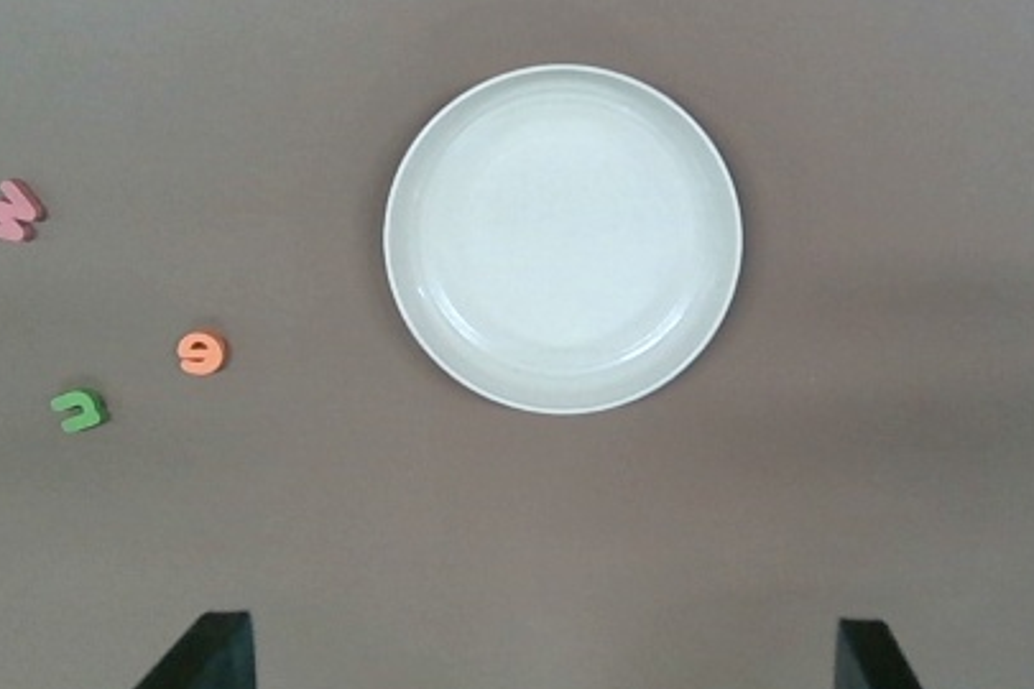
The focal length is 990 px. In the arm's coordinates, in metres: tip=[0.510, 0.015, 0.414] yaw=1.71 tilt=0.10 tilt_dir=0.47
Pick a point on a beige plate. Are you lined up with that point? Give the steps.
Beige plate: pixel (565, 241)
Spot straight below the gripper: (567, 232)
Offset right in the image ~ -0.002 m
Offset up in the image ~ -0.006 m
Image right, in the arm's axes = (cos(yaw), sin(yaw)) = (cos(1.71), sin(1.71)) = (-0.139, 0.990)
Image up, in the arm's axes = (-sin(yaw), cos(yaw)) = (-0.990, -0.139)
Move = offset right * image right + offset up * image up = -0.002 * (-0.139, 0.990) + (-0.006) * (-0.990, -0.139) = (0.006, -0.001) m
Target = tip + move = (0.510, 0.015) + (0.006, -0.001) = (0.516, 0.014) m
Length of the move = sqrt(0.006**2 + (-0.001)**2) = 0.006 m
Lined up (within 0.02 m)? 0.006 < 0.02, so yes
